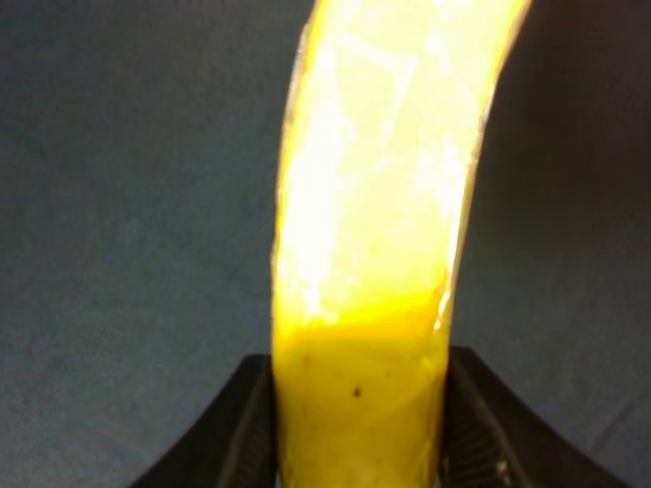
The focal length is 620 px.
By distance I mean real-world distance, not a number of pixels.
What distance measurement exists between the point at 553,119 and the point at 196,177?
6.73 inches

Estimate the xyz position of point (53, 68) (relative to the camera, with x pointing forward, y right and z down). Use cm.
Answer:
(30.6, -13.3, -8.4)

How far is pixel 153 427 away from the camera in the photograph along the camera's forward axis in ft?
1.012

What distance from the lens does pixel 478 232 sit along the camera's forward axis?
293 mm

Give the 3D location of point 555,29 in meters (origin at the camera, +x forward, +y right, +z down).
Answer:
(0.288, 0.106, -0.097)

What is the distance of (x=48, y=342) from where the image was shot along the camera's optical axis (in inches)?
12.24

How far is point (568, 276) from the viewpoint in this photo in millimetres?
291

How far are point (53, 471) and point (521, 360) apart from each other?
0.778 feet

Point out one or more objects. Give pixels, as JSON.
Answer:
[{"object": "banana", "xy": [375, 202]}]

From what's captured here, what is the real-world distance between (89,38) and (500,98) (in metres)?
0.200

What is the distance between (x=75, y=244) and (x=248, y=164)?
0.095 metres

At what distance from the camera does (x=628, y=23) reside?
285 millimetres

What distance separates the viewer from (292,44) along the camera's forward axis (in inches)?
11.68

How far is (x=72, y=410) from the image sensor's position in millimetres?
311

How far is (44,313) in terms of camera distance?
1.019 ft
